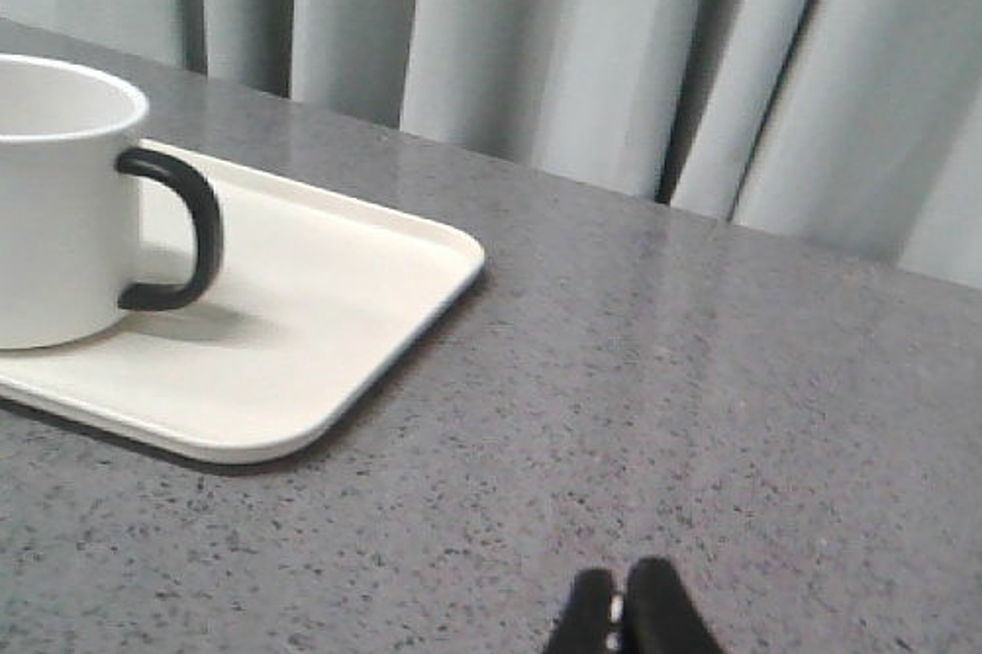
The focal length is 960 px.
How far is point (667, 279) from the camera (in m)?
0.538
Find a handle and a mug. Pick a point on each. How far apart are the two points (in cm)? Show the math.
Handle: at (138, 161), depth: about 35.3 cm
Mug: at (55, 177), depth: about 33.3 cm
Difference across the image: about 2.1 cm
Depth difference = 35.3 - 33.3 = 2.0 cm
Distance = sqrt(difference across the image^2 + depth difference^2) = sqrt(2.1^2 + 2.0^2) = 2.9 cm
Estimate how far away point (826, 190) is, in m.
0.625
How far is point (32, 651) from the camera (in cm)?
25.7
